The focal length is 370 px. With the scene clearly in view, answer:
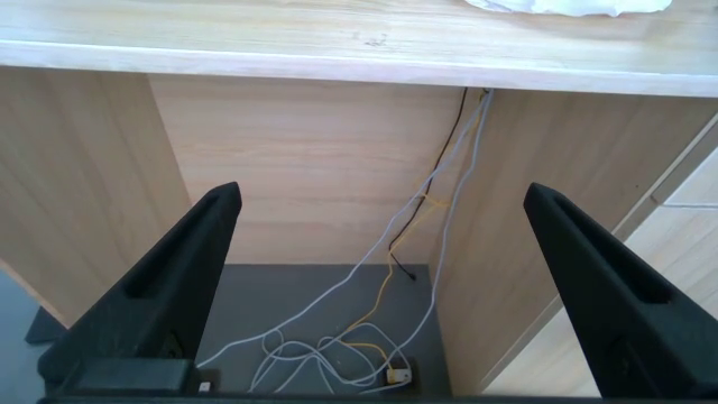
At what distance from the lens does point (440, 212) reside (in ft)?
3.923

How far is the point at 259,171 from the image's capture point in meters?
1.053

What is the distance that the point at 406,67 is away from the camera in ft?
0.942

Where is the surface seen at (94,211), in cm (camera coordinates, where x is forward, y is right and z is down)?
(67.1, -47.4, 0.5)

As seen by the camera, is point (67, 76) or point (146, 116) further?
point (146, 116)

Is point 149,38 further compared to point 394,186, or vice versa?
point 394,186

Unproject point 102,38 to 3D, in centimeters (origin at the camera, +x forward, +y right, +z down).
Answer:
(28.0, -19.2, -12.6)

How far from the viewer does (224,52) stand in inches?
10.90

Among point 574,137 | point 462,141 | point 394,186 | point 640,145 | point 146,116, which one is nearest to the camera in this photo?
point 640,145

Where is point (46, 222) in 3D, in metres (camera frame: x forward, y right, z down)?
(0.560, -0.466, 0.021)

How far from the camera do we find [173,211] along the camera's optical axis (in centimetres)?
99.8

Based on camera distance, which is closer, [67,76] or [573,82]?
[573,82]

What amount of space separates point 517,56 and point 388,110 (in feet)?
2.099

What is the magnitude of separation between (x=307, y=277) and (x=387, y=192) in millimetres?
445

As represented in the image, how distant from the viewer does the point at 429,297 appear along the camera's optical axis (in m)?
1.308

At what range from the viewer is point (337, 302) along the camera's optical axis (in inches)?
50.35

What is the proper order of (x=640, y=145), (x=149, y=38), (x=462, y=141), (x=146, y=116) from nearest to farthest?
(x=149, y=38)
(x=640, y=145)
(x=146, y=116)
(x=462, y=141)

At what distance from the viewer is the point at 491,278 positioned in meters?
0.871

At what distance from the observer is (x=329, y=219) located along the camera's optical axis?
3.968 ft

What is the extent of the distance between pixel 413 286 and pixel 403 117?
0.635 m

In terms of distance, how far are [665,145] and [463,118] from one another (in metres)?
0.540

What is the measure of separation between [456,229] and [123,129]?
0.857m

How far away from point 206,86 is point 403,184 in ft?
1.899
